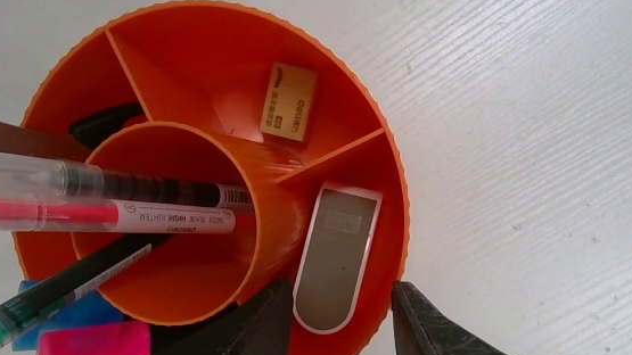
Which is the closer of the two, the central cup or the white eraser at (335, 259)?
The central cup
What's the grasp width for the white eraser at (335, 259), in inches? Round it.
1 in
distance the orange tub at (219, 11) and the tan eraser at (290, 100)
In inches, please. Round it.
2 in
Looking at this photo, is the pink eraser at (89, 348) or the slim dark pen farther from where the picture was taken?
The pink eraser
